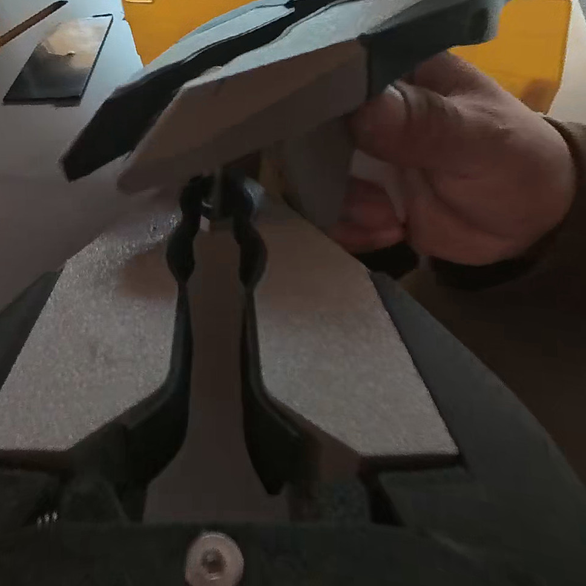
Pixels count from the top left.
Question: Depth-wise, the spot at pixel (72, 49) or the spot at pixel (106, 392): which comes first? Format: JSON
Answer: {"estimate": "spot at pixel (106, 392)"}

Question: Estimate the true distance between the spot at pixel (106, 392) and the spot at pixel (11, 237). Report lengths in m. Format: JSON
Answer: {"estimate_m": 0.269}

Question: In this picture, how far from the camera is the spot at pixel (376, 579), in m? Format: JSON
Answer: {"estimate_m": 0.055}

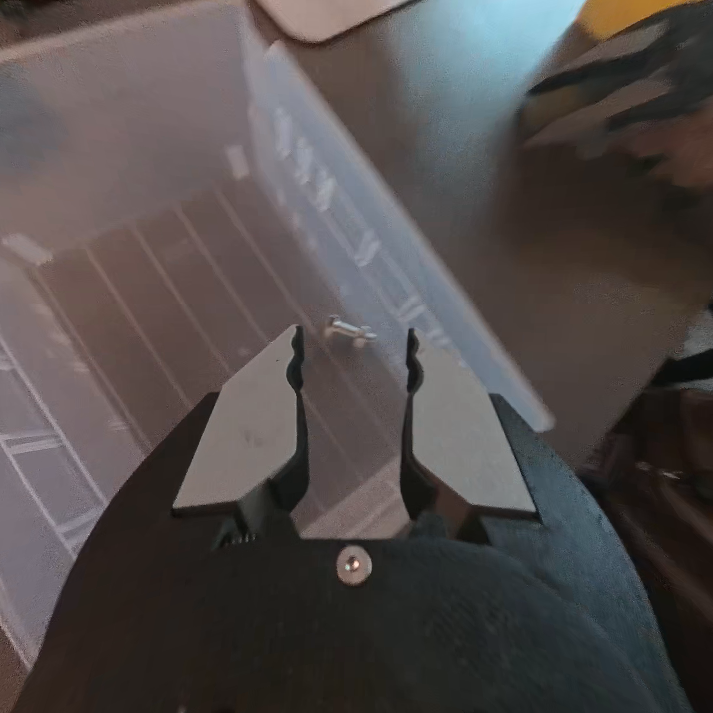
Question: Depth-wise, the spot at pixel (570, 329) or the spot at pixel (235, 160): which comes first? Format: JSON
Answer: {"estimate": "spot at pixel (235, 160)"}

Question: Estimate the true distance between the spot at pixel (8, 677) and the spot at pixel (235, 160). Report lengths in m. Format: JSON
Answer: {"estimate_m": 0.361}

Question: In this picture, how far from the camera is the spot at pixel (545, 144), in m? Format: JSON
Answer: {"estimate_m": 0.320}

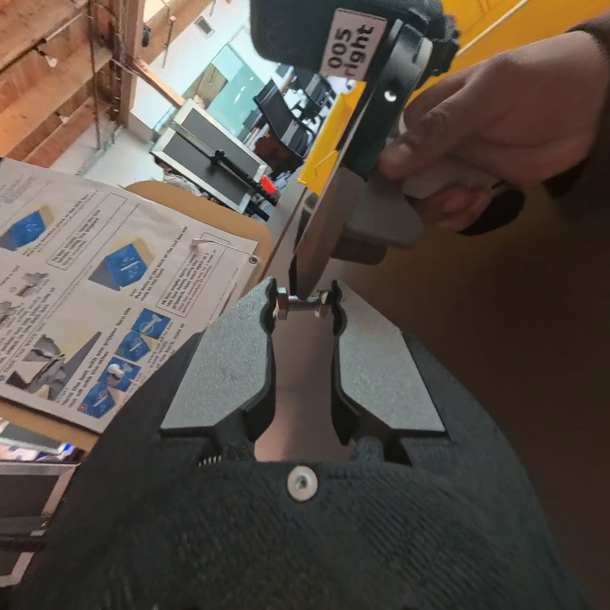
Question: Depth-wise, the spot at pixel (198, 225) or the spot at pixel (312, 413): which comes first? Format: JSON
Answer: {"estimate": "spot at pixel (312, 413)"}

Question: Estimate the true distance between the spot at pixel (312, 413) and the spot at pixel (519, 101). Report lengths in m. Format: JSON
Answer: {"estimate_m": 0.263}

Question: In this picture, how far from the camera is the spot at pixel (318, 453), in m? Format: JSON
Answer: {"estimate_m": 0.227}

